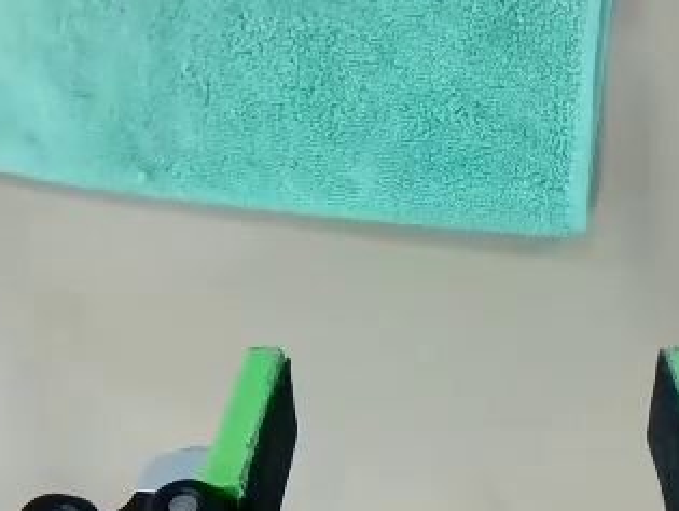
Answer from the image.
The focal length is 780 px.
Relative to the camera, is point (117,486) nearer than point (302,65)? no
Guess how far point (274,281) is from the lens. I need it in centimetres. 33.6 centimeters
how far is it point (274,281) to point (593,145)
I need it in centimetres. 14.5 centimeters
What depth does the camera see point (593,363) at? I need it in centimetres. 30.4 centimeters
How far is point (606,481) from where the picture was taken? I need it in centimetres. 31.7 centimeters
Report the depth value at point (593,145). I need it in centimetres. 28.1 centimeters
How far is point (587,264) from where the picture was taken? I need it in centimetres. 29.4 centimeters
